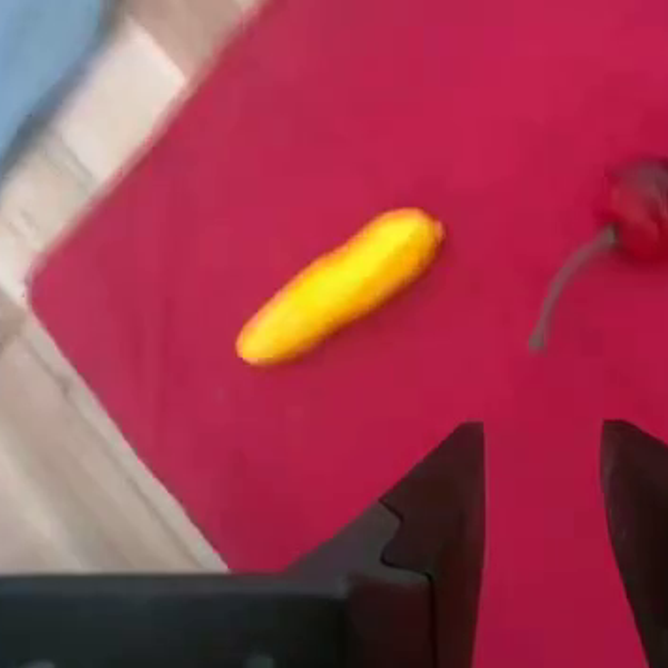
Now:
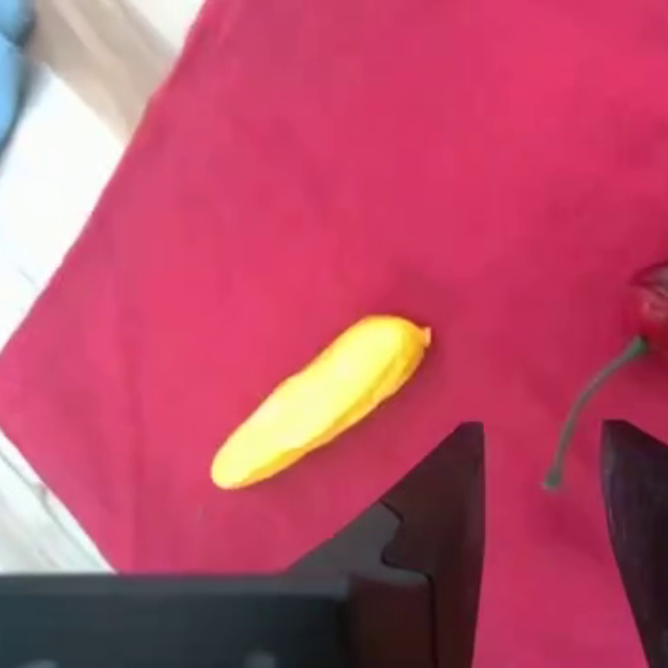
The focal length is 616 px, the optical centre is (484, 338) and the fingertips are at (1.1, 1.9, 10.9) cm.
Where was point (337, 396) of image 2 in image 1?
[359, 280]
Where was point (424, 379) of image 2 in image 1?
[432, 267]
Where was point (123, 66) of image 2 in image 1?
[198, 21]
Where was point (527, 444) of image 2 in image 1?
[517, 317]
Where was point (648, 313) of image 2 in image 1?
[617, 204]
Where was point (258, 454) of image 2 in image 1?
[284, 333]
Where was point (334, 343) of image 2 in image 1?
[359, 232]
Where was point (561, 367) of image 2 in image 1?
[548, 254]
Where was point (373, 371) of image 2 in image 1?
[391, 258]
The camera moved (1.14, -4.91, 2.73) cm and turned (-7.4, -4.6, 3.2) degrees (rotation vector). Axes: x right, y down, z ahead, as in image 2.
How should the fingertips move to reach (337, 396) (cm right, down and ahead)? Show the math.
In image 1: (359, 280)
Lens distortion: small
With the camera's turn undone = (359, 280) rotated by (7.4, 4.6, -3.2) degrees = (403, 205)
Shift in y = 205 - 396 = -191 px
Pixels from centre = 205 - 338 = -133 px
Depth = (focal length · move down - pixels from centre · move ahead) / shift = (616 · (-4.91) - (-133) · 2.73) / (-191) = (-3024.56 - (-363.09)) / (-191) = -2661.47 / (-191) = 13.9 cm
Right of the camera = (x - centre x) · depth / focal length = (337 - 484) · 13.9 / 616 = -3.3 cm
Down from the camera = (y - centre y) · depth / focal length = (396 - 338) · 13.9 / 616 = 1.3 cm
From the fingertips = (right, down, depth) - fingertips = (-3.3, 1.3, 13.9) - (1.1, 1.9, 10.9) = (-4.4, -0.6, 3.0) cm
If I closed now, would that point be between the fingertips? no
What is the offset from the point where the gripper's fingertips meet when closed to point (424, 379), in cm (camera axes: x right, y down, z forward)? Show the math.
In image 1: (432, 267)
Lens distortion: small
With the camera's turn undone = (432, 267) rotated by (7.4, 4.6, -3.2) degrees = (475, 187)
Shift in y = 187 - 379 = -192 px
Pixels from centre = 187 - 338 = -151 px
Depth = (focal length · move down - pixels from centre · move ahead) / shift = (616 · (-4.91) - (-151) · 2.73) / (-192) = (-3024.56 - (-412.23)) / (-192) = -2612.33 / (-192) = 13.6 cm
Right of the camera = (x - centre x) · depth / focal length = (424 - 484) · 13.6 / 616 = -1.3 cm
Down from the camera = (y - centre y) · depth / focal length = (379 - 338) · 13.6 / 616 = 0.9 cm
From the fingertips = (right, down, depth) - fingertips = (-1.3, 0.9, 13.6) - (1.1, 1.9, 10.9) = (-2.4, -1.0, 2.7) cm
If I closed now, would that point be between the fingertips? no
